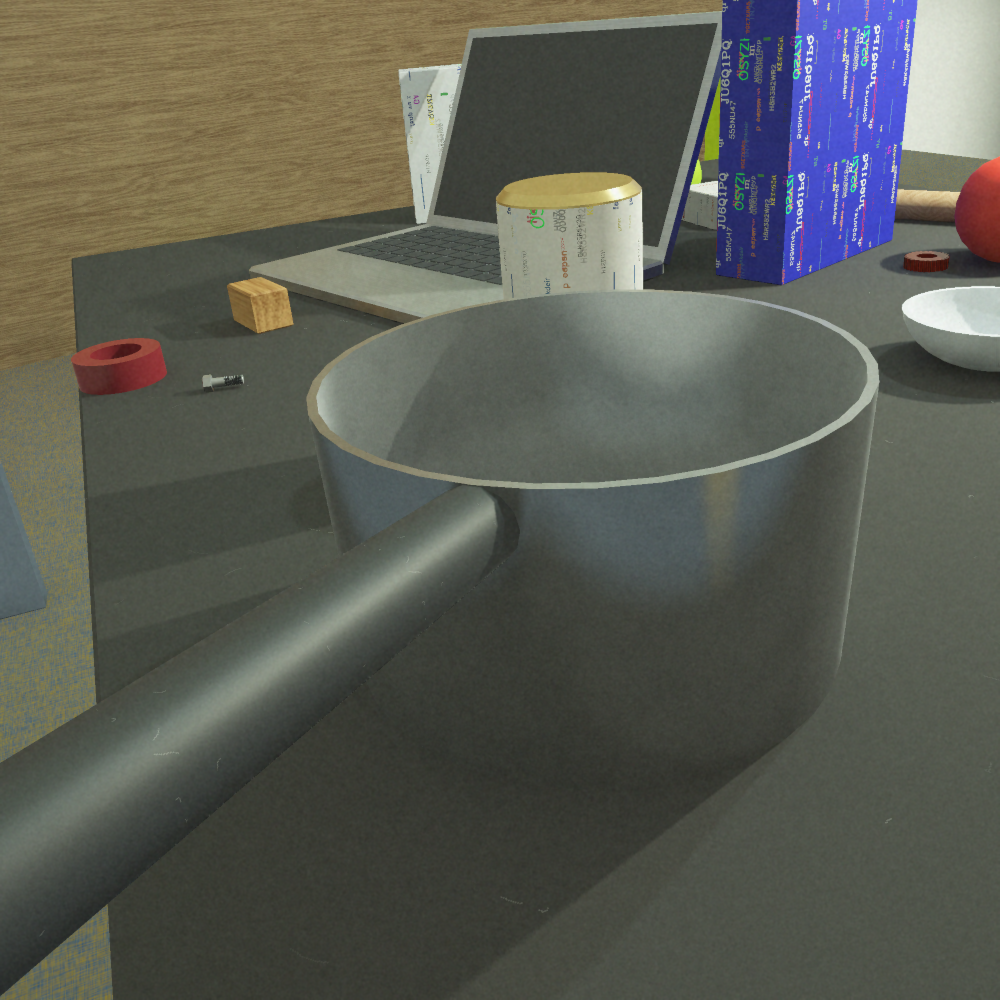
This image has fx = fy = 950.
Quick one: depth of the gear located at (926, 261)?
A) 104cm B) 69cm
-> B
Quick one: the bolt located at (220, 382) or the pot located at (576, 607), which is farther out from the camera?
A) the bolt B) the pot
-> A
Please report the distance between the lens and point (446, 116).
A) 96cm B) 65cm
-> A
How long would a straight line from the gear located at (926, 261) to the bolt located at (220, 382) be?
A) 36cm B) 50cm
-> B
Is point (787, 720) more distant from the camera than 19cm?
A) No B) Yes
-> B
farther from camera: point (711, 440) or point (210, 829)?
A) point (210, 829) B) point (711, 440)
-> B
